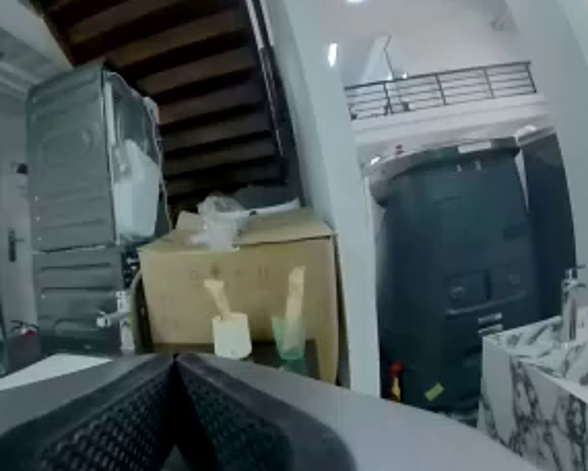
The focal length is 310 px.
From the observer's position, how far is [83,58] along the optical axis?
5.040 ft

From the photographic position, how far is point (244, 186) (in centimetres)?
270.9

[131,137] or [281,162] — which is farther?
[281,162]

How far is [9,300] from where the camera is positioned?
2001mm

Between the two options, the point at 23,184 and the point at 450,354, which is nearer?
the point at 450,354

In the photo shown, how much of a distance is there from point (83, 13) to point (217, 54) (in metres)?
0.939

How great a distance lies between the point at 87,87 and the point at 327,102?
99.5cm

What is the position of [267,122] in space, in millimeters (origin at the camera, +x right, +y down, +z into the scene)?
(-176, -854, 2306)

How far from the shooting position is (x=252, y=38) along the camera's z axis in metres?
1.708

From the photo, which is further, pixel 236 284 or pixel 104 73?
pixel 104 73

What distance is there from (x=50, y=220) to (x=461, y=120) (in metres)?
4.413

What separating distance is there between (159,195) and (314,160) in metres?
0.752

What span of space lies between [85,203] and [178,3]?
131.6cm

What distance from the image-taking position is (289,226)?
962mm

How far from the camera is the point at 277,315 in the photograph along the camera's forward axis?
0.801 meters

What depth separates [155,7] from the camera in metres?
1.406

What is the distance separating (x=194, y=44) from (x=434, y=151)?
1.538m

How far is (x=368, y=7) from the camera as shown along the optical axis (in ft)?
10.683

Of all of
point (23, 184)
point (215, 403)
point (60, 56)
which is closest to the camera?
point (215, 403)

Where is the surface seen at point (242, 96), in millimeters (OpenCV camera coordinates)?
(-330, -998, 2093)

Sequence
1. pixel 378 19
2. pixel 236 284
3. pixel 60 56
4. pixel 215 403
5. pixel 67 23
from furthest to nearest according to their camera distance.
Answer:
pixel 378 19 → pixel 60 56 → pixel 67 23 → pixel 236 284 → pixel 215 403

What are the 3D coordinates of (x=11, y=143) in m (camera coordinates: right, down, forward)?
(-2.635, -0.848, 2.064)

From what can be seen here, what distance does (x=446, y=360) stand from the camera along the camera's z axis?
1.093 metres
